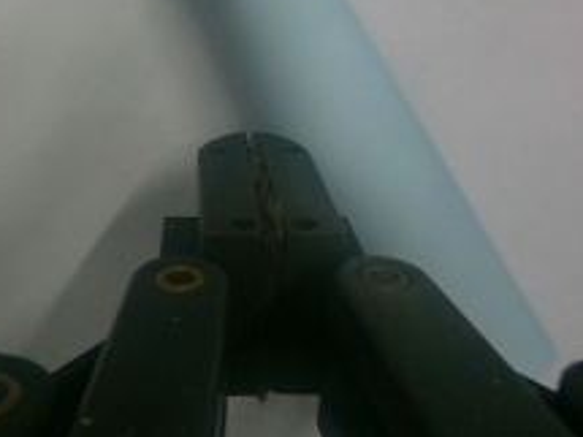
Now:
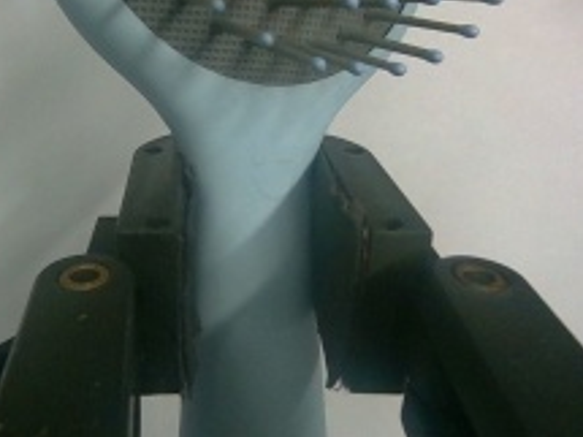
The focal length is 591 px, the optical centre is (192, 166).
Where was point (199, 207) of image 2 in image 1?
moved
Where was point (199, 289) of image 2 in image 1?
moved
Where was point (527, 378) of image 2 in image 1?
on the gripper
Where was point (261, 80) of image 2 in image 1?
moved
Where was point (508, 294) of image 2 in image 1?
on the gripper
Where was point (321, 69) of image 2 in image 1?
moved
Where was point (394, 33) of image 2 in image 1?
moved
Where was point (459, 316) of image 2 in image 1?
on the gripper
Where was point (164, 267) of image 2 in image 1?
on the gripper
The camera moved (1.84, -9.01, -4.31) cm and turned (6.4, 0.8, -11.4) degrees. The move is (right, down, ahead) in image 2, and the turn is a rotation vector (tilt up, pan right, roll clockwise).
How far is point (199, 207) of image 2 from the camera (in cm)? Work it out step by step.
In image 1: it moved, so can't triangulate
Estimated depth: about 8.8 cm
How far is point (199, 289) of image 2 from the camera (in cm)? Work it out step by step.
In image 1: it moved, so can't triangulate
Estimated depth: about 9.0 cm
